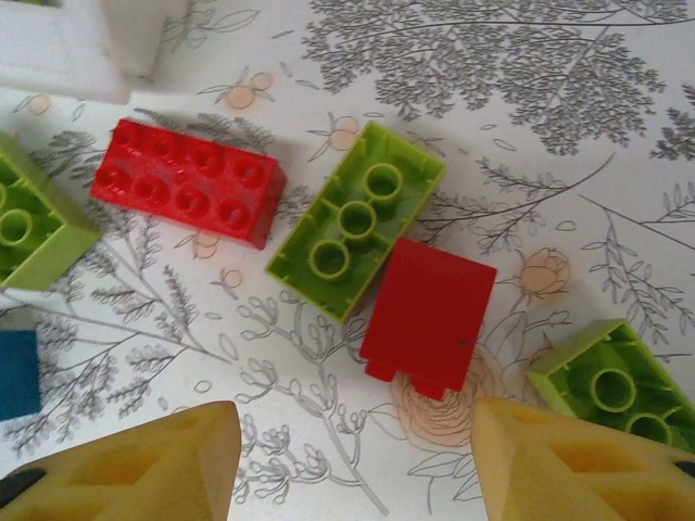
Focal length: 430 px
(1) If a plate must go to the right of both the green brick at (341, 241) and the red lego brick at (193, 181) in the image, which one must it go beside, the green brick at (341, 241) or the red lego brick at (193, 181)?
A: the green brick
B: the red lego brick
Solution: A
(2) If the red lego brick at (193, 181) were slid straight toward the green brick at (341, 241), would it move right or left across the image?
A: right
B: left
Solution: A
